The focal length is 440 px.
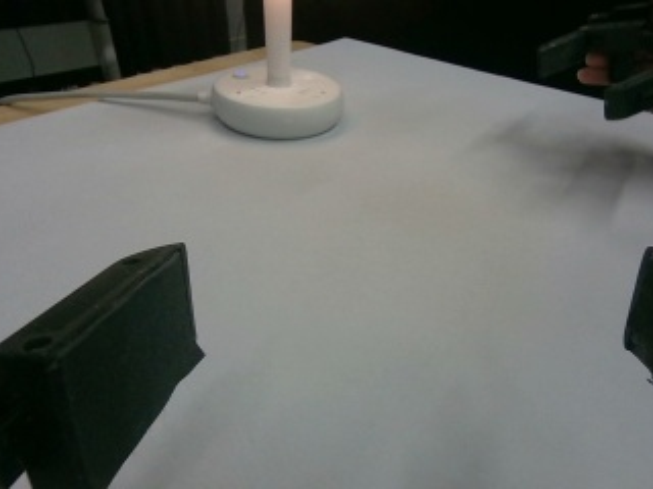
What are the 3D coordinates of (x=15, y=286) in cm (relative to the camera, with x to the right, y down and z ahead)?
(-15.4, 2.1, 23.5)

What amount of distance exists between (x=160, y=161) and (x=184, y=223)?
0.086 meters

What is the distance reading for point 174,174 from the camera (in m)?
0.330

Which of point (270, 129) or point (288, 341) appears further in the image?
point (270, 129)

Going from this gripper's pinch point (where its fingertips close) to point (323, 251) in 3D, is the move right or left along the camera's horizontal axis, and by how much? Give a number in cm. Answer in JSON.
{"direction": "left", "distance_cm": 2.1}

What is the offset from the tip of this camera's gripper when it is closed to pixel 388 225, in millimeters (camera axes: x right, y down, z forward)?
(21, -20, 176)

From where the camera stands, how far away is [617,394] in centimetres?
18.7

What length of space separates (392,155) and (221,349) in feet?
0.753

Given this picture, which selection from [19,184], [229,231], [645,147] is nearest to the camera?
[229,231]

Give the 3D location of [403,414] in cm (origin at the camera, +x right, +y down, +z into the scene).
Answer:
(3.2, 7.0, 17.9)

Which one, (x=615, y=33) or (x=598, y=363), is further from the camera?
(x=615, y=33)

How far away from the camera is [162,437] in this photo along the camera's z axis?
171 millimetres

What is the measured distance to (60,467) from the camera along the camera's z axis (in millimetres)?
65

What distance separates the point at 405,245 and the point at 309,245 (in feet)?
0.193

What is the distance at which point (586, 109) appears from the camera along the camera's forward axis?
19.49 inches

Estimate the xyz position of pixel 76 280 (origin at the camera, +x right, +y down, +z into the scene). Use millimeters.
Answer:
(-127, 18, 239)

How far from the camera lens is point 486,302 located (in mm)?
232

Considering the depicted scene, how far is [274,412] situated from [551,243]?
206mm

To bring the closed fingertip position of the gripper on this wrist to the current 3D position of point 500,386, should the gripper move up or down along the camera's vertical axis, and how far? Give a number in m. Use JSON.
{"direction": "down", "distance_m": 0.056}

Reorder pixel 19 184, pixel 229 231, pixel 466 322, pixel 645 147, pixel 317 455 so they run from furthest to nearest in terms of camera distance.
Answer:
pixel 645 147 → pixel 19 184 → pixel 229 231 → pixel 466 322 → pixel 317 455

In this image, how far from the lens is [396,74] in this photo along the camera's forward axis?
0.556 m

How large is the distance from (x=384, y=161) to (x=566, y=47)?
0.180 m

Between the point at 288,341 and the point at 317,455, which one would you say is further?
the point at 288,341

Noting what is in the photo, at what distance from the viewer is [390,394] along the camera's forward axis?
0.613 feet

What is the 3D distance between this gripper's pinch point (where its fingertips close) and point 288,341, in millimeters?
110

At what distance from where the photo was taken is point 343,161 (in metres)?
0.357

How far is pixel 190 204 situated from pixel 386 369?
0.570ft
